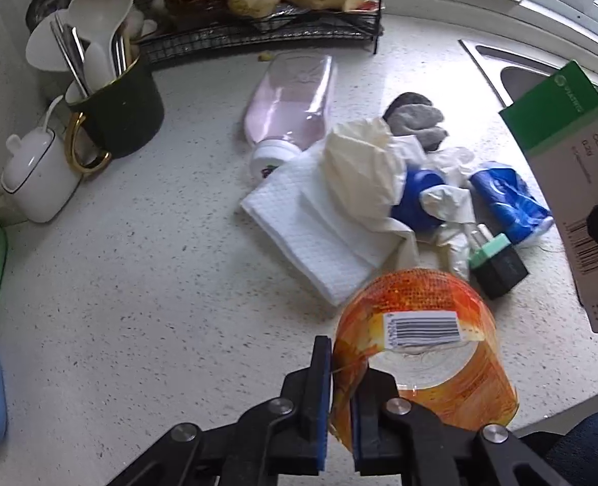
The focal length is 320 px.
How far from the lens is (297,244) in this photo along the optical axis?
0.717 ft

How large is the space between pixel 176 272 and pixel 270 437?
0.180 m

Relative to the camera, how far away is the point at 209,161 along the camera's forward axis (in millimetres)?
265

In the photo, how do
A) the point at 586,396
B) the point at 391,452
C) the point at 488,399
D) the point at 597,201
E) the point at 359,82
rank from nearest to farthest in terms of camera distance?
the point at 391,452
the point at 488,399
the point at 597,201
the point at 586,396
the point at 359,82

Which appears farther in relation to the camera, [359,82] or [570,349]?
[359,82]

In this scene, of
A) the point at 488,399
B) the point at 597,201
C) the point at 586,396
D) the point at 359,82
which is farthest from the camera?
the point at 359,82

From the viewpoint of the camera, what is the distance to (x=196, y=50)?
35.0 cm

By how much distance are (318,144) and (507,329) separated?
0.199m

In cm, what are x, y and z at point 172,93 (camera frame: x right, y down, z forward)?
(-15.3, -17.6, 31.8)

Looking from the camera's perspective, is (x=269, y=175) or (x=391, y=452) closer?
(x=391, y=452)

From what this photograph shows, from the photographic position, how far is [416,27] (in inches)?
14.27

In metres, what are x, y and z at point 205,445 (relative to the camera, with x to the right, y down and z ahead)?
(-0.025, 0.050, 0.064)

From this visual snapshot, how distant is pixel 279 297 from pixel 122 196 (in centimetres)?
18.1

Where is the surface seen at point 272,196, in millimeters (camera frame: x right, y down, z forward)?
(-19, -33, 221)

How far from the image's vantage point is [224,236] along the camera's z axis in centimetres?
23.3

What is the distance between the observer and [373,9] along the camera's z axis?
0.308 metres

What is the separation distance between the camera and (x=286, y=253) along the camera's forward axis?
22.0 cm

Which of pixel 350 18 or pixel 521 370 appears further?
pixel 350 18

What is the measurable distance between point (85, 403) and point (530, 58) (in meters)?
0.726

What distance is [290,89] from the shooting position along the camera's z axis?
0.273 m

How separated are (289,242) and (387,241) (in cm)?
7.1

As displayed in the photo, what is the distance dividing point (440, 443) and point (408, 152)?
226mm

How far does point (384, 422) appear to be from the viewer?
6.9cm
